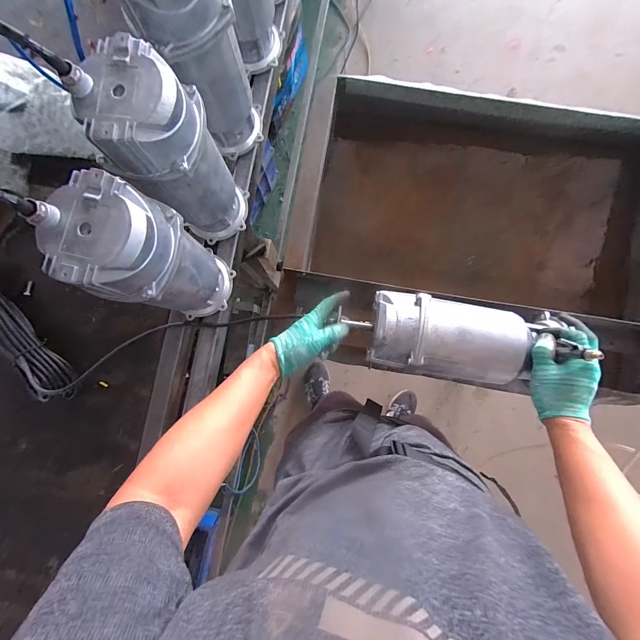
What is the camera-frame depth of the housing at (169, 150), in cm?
46.9
